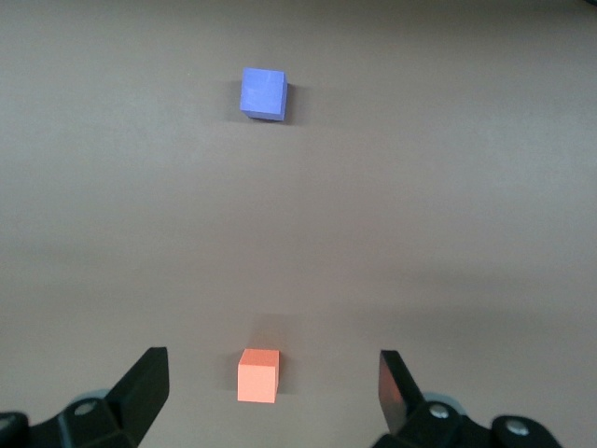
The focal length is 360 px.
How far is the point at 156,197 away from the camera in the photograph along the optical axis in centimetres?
60.2

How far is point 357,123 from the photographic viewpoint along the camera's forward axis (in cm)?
57.5

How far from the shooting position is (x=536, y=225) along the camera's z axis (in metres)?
0.58

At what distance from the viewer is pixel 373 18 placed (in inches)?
21.81

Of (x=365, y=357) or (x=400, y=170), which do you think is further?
(x=365, y=357)

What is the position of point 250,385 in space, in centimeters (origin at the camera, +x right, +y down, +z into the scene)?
(-8.1, 25.8, 57.8)

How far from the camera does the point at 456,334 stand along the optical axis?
61.4 centimetres

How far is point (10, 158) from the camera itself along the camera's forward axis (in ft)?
1.97

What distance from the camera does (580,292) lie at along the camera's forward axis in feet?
1.96

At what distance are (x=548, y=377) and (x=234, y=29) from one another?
78.2cm

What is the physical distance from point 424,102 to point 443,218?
0.19m

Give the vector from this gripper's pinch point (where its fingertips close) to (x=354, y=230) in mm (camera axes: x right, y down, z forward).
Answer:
(100, -52, 434)

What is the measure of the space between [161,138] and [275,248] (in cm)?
26.0

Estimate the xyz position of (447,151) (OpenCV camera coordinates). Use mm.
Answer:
(234, -118, 576)

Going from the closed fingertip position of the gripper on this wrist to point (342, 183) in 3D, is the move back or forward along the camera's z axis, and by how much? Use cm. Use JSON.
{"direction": "forward", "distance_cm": 42.5}

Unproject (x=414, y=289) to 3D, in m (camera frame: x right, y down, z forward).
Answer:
(0.191, 0.108, 0.607)

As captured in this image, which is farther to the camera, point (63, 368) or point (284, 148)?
point (63, 368)

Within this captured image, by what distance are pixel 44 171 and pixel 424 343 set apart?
2.326ft

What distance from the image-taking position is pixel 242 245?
1.992 ft

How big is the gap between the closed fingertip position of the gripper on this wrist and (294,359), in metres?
0.50

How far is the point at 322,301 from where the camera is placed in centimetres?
61.5

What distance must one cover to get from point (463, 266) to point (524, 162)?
0.19 m

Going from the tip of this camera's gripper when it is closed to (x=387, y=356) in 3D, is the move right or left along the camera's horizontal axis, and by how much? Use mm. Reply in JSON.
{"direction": "right", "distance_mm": 48}

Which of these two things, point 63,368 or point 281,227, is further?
point 63,368

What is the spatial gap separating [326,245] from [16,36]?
60.1cm
